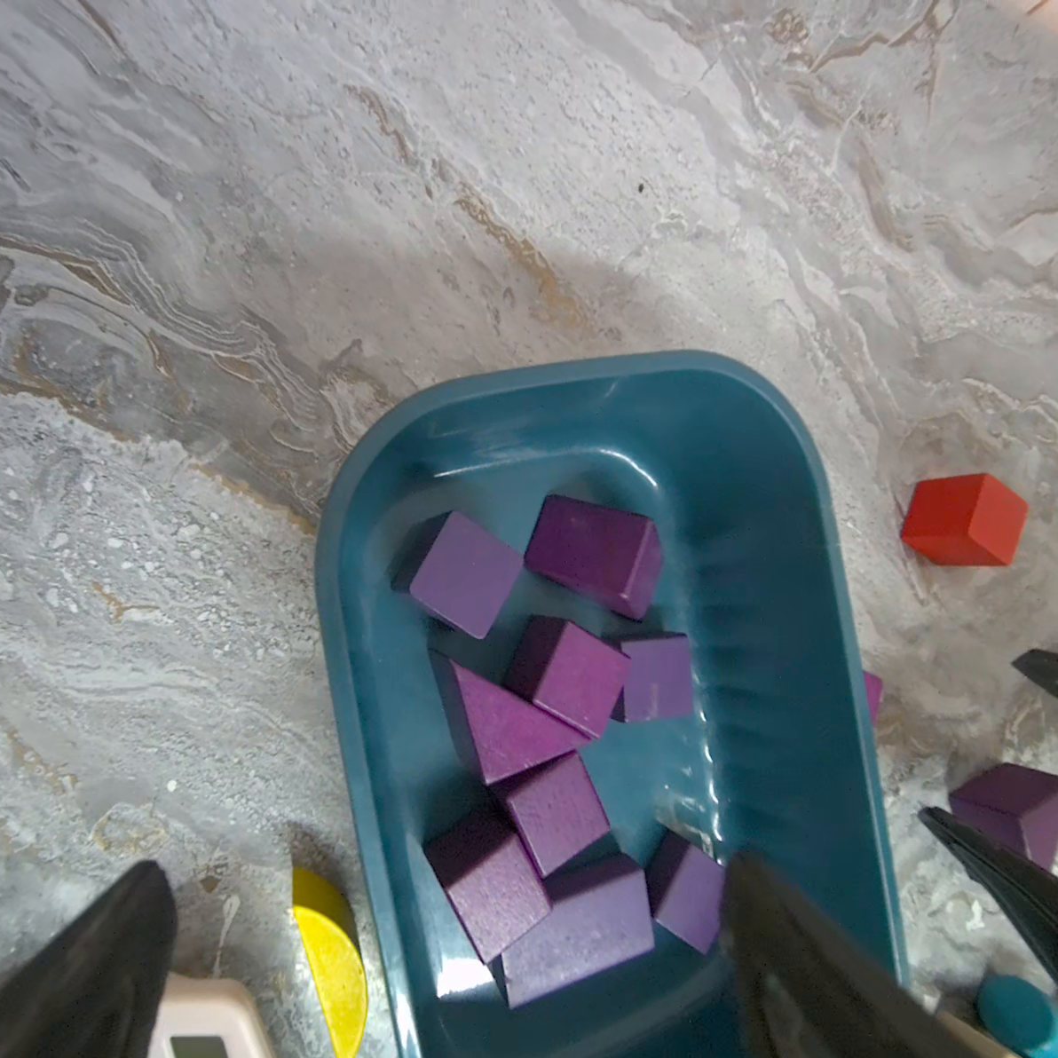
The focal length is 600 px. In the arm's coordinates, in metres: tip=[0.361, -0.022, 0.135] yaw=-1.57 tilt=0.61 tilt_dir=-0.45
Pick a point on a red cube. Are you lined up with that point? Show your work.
Red cube: at (962, 517)
Going straight down, the gripper lands at: (382, 776)
Error right in the image ≈ 0.261 m
Error up in the image ≈ 0.071 m
Image right, in the arm's axes = (cos(yaw), sin(yaw)) = (cos(-1.57), sin(-1.57)) = (0.001, -1.000)
Image up, in the arm's axes = (-sin(yaw), cos(yaw)) = (1.000, 0.001)
Move = error right × image right + error up × image up = 0.261 × (0.001, -1.000) + 0.071 × (1.000, 0.001) = (0.071, -0.261) m
Goal = tip + move = (0.361, -0.022) + (0.071, -0.261) = (0.432, -0.283) m
Distance to move = √(0.071² + (-0.261)²) = 0.270 m
Lined up (within 0.02 m)? 0.270 ≥ 0.02, so no
